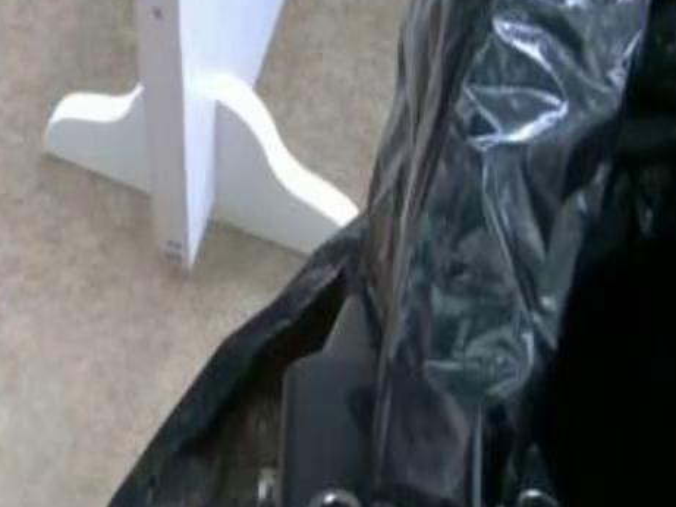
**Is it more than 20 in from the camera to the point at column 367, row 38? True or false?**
true

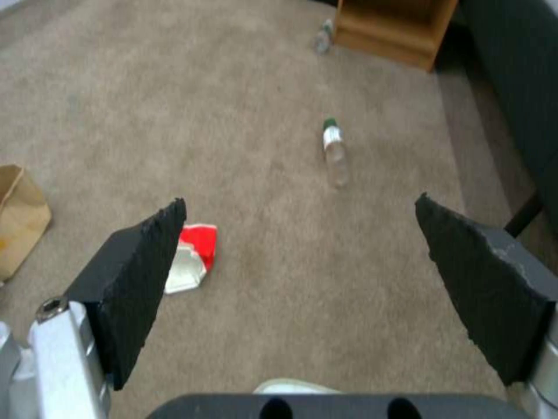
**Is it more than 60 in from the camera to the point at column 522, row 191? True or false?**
false

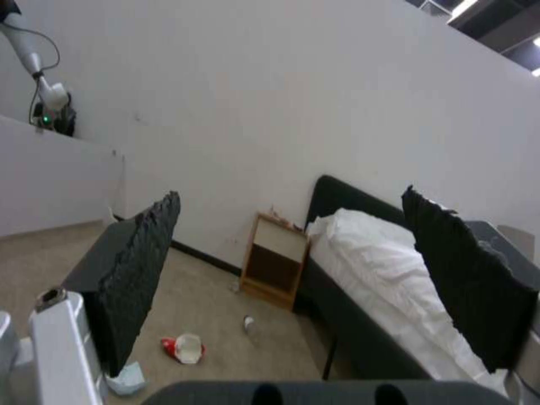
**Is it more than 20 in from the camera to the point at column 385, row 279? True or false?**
true

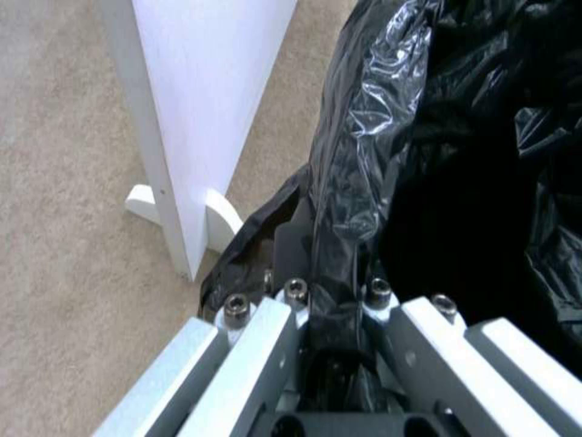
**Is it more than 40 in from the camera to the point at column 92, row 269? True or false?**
false

